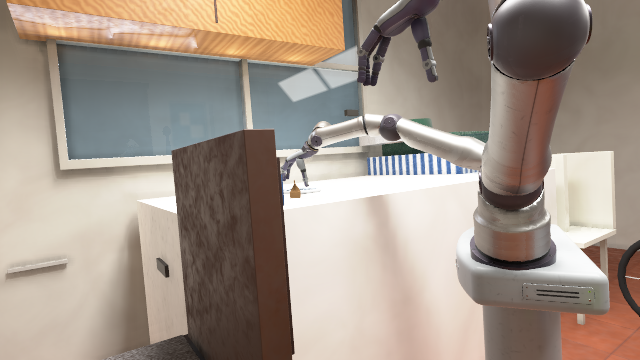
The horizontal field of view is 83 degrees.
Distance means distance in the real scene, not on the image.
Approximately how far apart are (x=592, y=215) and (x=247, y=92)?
7.924 ft

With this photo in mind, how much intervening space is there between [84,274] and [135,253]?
0.889ft

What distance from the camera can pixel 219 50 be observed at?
89.65 inches

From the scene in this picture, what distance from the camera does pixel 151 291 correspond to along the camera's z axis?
1.923 metres

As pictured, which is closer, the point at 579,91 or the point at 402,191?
the point at 402,191

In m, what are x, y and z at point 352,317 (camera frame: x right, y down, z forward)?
(0.119, 0.505, 1.343)

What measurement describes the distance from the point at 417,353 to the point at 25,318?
1.970 meters

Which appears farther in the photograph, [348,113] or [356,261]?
[348,113]

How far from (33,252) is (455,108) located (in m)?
3.739

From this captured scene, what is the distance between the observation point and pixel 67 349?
1.996 meters

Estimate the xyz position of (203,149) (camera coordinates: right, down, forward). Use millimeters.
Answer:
(-264, -69, 828)

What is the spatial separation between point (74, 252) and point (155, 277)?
606mm

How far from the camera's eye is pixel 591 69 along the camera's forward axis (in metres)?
3.583

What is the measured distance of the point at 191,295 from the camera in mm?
1042

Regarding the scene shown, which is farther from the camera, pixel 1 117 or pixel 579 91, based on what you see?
pixel 579 91

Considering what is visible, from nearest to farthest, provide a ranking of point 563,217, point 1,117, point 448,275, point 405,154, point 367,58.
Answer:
point 367,58 → point 448,275 → point 1,117 → point 563,217 → point 405,154

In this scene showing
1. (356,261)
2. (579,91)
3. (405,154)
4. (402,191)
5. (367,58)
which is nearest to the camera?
(367,58)

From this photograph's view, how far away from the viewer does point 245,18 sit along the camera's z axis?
2.063 meters

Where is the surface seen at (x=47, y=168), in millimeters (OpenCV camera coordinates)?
(-1451, -61, 1946)

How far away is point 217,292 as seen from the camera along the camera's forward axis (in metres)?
0.835

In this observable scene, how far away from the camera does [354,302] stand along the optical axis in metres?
1.348

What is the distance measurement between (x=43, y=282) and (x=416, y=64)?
131.89 inches

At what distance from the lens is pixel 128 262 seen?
2.162 meters
